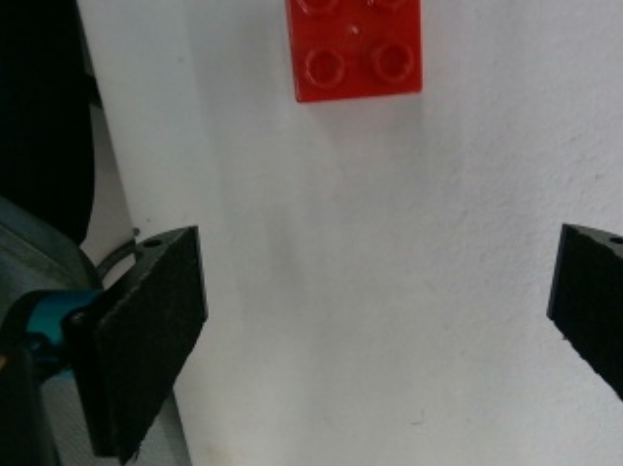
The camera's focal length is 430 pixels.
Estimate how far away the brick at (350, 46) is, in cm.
10.1
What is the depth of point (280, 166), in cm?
14.8
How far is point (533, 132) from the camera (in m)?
0.149
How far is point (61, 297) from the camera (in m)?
0.078
